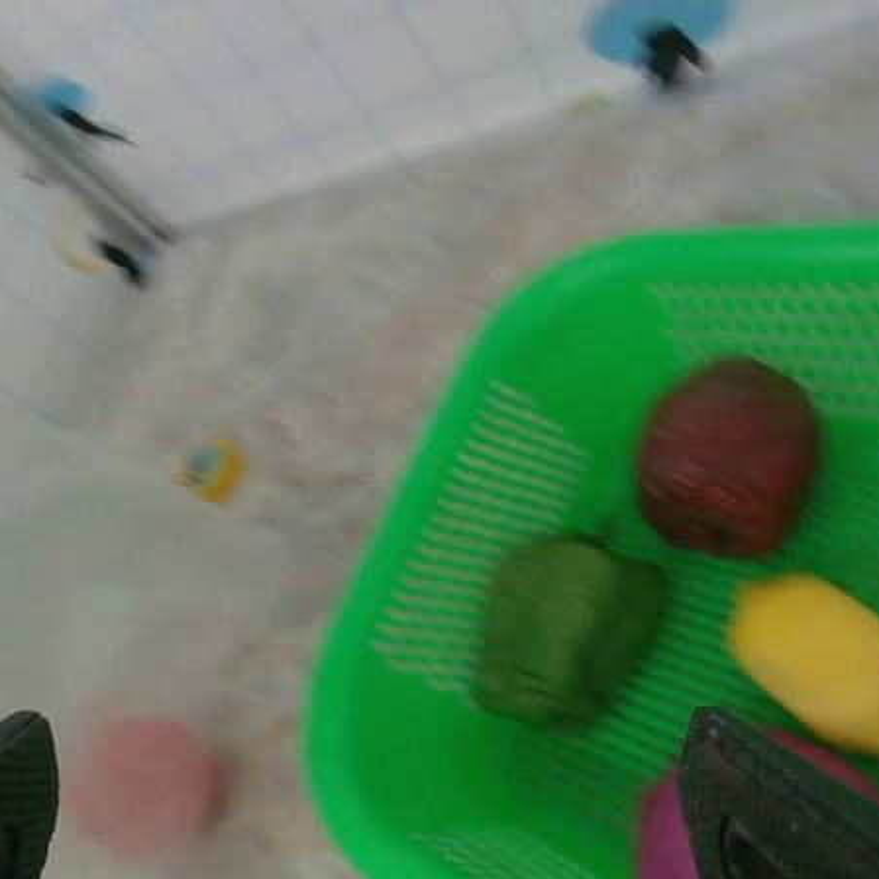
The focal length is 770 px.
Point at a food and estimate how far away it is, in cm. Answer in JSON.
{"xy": [726, 456], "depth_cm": 27.5}
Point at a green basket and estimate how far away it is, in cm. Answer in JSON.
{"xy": [393, 648], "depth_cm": 31.7}
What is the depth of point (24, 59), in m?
0.704
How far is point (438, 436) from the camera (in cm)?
32.7
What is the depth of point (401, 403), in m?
0.493
